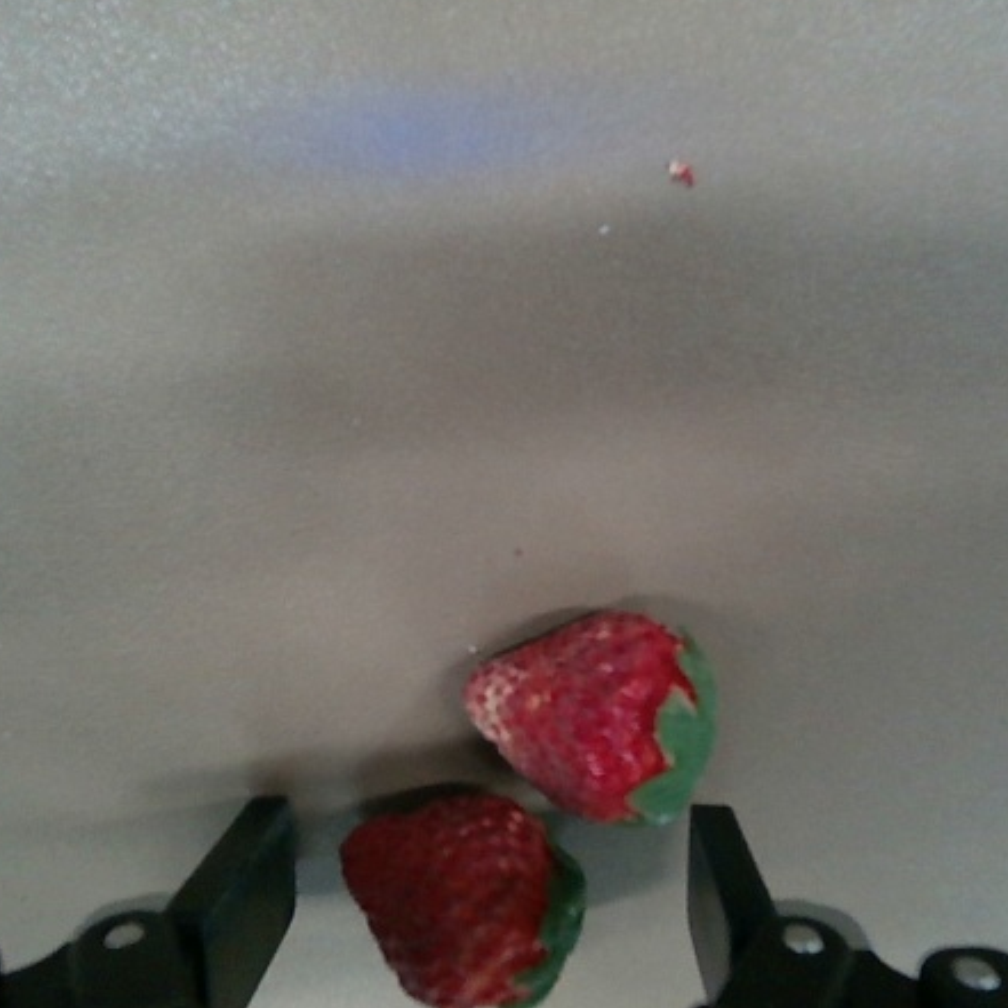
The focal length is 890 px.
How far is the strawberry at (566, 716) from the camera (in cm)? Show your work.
Actual span ≈ 3.7 cm
Opposite edges: (472, 716), (714, 716)
Span in the image = 714 - 472 = 242 px
Distance = focal length · actual span / span in the image = 890 · 3.7 / 242 = 13.6 cm
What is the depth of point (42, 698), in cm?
13.8
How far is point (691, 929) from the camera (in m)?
0.15
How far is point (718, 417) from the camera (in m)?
0.13
